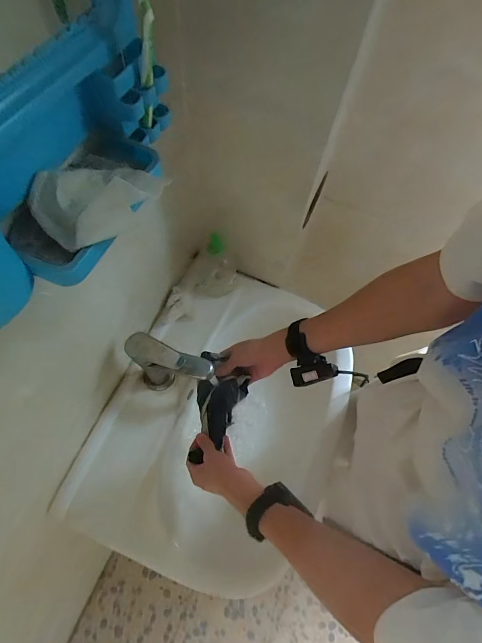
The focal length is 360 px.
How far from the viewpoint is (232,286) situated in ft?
2.550

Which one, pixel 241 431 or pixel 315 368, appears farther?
pixel 241 431

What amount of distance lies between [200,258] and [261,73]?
0.400m

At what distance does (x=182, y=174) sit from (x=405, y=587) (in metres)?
0.634

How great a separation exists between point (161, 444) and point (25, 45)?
0.666 meters

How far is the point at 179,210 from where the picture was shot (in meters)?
0.710

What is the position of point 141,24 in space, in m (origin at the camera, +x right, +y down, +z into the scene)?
(-0.081, -0.244, 0.291)

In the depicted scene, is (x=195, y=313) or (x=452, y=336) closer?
(x=452, y=336)

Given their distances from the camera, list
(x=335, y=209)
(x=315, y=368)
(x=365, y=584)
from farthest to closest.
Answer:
(x=335, y=209)
(x=315, y=368)
(x=365, y=584)

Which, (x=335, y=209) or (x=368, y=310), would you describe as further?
(x=335, y=209)

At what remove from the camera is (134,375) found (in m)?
0.679

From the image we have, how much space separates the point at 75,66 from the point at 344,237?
75.4 cm

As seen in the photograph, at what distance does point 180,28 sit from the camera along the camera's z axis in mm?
354

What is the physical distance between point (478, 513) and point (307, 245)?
2.458ft

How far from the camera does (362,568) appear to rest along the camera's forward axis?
0.349m

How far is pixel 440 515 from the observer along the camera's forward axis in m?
0.305

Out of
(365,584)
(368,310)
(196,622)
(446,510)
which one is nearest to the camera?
(446,510)

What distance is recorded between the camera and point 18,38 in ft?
1.652

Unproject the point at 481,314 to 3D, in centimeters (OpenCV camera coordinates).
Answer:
(23.0, -0.6, 34.0)

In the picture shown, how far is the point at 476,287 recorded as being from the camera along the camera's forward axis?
32.3cm

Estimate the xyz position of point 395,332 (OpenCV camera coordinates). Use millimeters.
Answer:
(197, 14, 453)

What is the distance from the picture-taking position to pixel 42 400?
0.645 m

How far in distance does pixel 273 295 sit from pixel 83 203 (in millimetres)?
535
